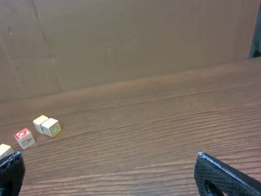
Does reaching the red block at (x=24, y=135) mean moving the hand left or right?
left
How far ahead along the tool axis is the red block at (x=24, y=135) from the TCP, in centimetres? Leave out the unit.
24.7
